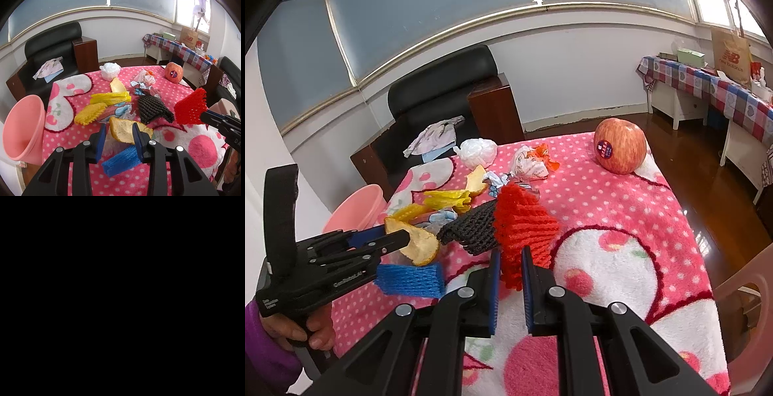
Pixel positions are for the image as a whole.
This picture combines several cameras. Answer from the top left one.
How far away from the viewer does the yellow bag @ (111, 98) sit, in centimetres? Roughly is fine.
21 cm.
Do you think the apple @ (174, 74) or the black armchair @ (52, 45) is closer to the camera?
The apple.
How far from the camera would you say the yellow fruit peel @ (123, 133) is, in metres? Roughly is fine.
Approximately 0.14 m.
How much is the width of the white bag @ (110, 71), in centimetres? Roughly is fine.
7 cm, roughly.
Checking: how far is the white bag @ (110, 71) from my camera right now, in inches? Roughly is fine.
It's about 10 in away.
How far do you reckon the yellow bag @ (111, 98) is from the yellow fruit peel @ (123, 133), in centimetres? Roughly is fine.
Straight line: 10 cm.
